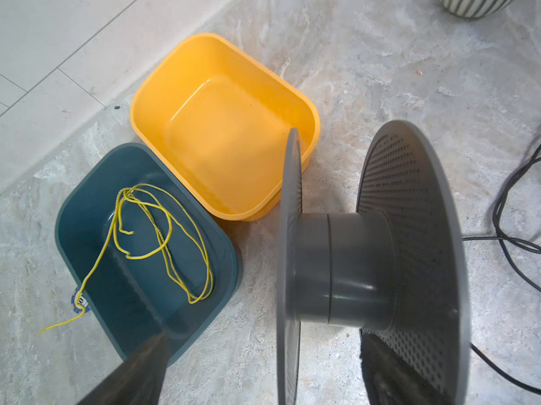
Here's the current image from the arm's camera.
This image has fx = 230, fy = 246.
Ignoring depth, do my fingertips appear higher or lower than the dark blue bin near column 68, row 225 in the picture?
lower
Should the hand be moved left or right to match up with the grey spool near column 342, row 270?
right
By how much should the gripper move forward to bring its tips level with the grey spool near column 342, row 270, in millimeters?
48 mm
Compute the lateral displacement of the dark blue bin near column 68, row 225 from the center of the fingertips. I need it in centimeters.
left by 25.6 cm
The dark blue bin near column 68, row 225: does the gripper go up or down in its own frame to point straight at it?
down
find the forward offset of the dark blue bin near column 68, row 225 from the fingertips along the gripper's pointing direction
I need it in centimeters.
20.7 cm
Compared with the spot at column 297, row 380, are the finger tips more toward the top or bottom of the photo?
top
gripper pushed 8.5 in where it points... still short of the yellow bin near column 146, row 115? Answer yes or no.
yes
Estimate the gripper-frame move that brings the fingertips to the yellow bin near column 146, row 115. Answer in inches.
left by 6.4 in, up by 2.4 in, forward by 11.5 in
